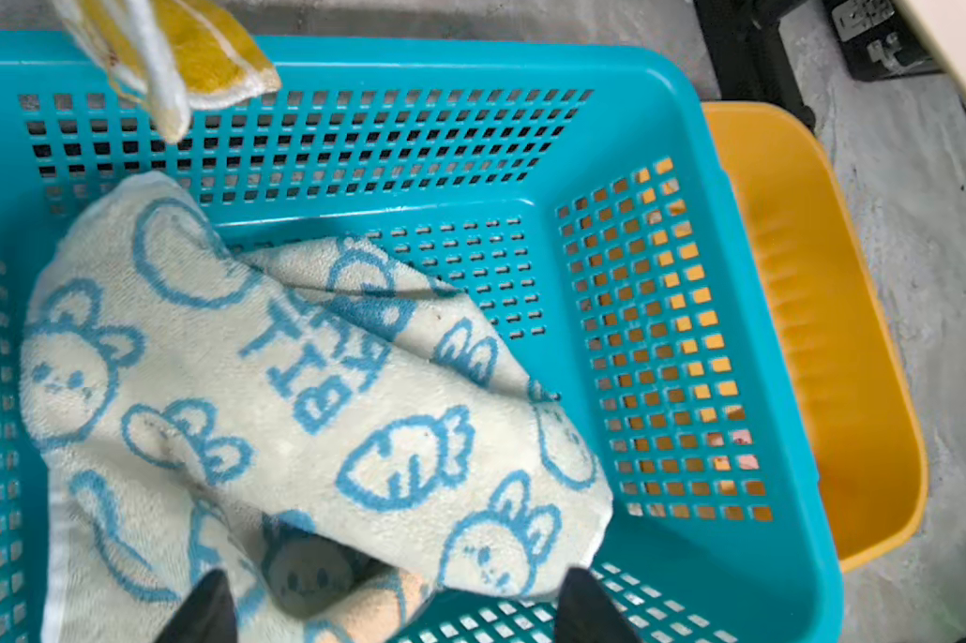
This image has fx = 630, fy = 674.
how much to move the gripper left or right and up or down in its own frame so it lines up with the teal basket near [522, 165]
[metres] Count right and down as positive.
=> [0.072, 0.042]
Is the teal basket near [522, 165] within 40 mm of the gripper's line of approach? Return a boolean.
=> False
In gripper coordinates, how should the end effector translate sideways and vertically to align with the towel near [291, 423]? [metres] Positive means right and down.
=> [-0.041, 0.087]
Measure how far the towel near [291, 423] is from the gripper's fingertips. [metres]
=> 0.160
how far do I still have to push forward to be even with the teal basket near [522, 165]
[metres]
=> 0.275
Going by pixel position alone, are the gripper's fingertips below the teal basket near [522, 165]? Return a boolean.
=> True
